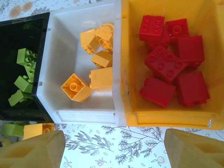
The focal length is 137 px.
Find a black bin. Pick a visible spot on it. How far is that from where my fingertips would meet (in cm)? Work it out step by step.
Where the fingertips would meet: pixel (114, 135), depth: about 9.3 cm
Black bin: pixel (14, 38), depth: about 27.3 cm
Forward = object depth - fingertip depth = 27.3 - 9.3 = 18.0 cm
Right of the fingertips: about -20.1 cm
Down from the fingertips: about -12.7 cm
Total distance = sqrt(forward^2 + right^2 + down^2) = sqrt(18.0^2 + (-20.1)^2 + (-12.7)^2) = 29.8 cm
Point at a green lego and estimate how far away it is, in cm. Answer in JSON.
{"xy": [12, 129], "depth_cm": 24.9}
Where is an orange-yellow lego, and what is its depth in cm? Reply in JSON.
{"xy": [36, 129], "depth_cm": 23.3}
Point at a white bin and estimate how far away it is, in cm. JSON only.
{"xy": [66, 42], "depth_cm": 24.9}
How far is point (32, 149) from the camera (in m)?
0.067
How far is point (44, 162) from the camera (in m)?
0.068
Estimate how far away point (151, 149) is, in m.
0.208
